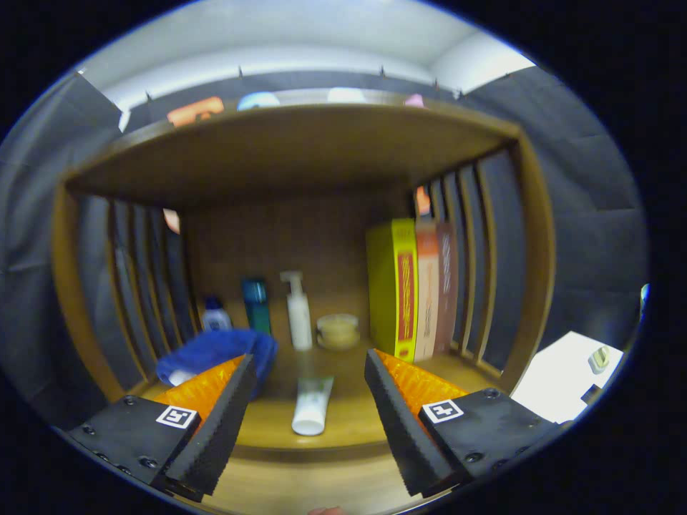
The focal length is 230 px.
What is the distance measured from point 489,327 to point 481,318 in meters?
0.028

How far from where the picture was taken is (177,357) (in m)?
0.311

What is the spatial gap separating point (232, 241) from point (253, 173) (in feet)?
0.843

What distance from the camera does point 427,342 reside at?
16.37 inches

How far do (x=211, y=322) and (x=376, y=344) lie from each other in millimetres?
393

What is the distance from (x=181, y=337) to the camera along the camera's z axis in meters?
0.373

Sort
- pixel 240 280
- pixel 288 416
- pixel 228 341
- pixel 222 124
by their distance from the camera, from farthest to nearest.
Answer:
pixel 240 280
pixel 228 341
pixel 288 416
pixel 222 124

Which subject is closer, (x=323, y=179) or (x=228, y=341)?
(x=228, y=341)

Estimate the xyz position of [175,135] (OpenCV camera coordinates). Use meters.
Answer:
(-0.171, -0.156, 0.169)

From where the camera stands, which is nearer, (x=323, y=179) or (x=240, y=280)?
(x=323, y=179)

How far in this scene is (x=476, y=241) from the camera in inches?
16.06

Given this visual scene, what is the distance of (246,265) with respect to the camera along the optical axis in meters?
0.540

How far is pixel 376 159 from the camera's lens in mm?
354

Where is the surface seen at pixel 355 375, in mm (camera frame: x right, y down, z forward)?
(29, 247, 380)

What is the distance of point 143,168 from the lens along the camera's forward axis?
20.7 centimetres

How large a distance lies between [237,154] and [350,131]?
151 millimetres

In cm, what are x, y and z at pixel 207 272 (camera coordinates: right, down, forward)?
(-34.4, 4.3, 52.3)

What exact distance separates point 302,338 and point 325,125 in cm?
49.2

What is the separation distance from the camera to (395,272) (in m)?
0.405

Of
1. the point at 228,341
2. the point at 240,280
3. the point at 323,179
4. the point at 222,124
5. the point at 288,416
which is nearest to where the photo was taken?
the point at 222,124

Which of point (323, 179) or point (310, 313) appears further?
point (310, 313)

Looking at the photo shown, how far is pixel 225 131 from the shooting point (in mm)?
198

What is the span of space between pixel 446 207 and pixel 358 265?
0.889 feet
